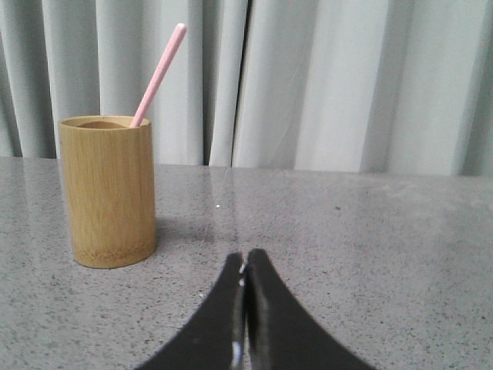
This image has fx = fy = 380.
[request] what depth is the bamboo holder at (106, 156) at
[reply] 31.4 centimeters or so.
[request] How far to the side of the end effector does the bamboo holder lie?
[reply] 11.8 centimeters to the left.
[request] Find: distance between gripper tips and the pale pink chopstick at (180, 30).
[reply] Around 23.3 centimeters, I'd say.
